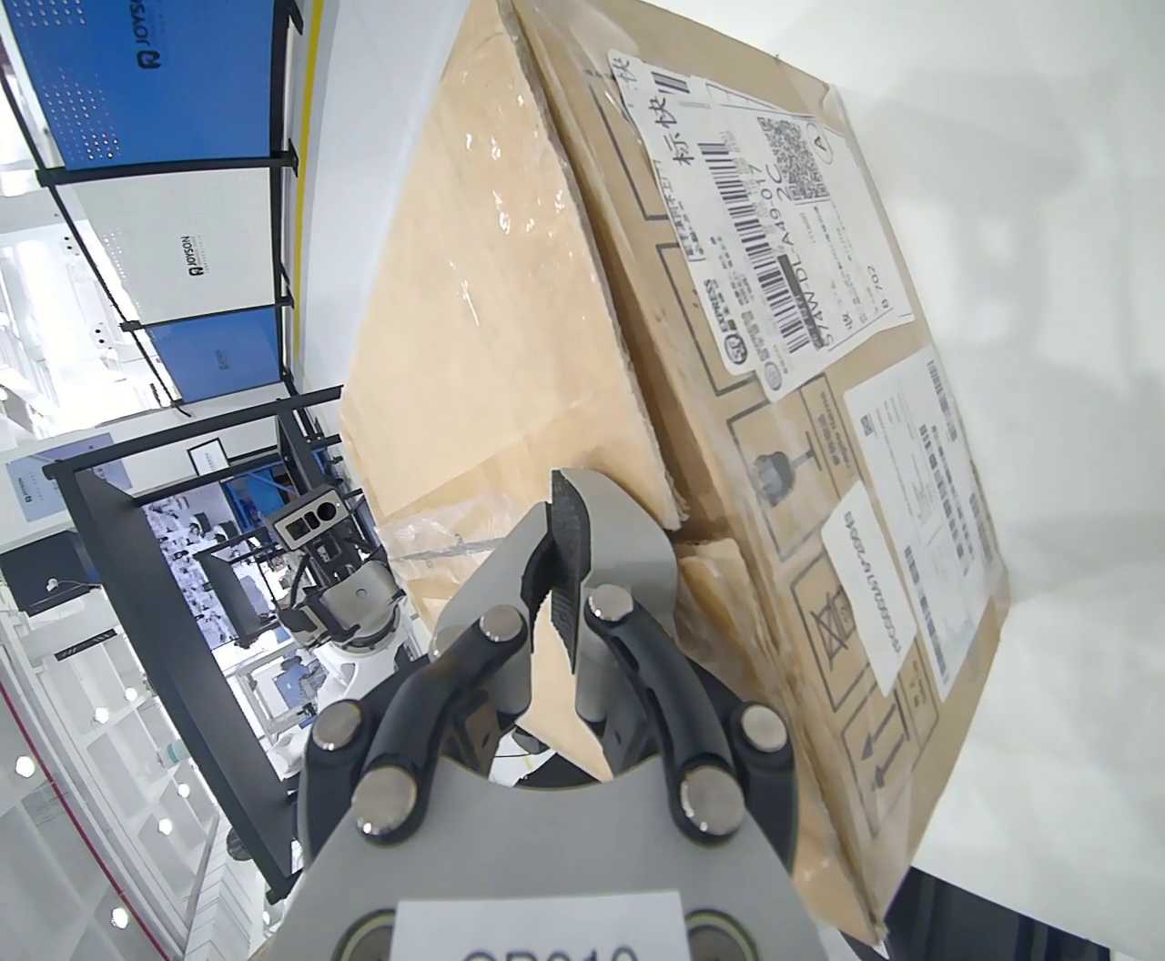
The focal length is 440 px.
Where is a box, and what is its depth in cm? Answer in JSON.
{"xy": [584, 198], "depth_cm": 8.5}
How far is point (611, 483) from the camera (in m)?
0.10
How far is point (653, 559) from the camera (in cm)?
9.1
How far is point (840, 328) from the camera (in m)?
0.12
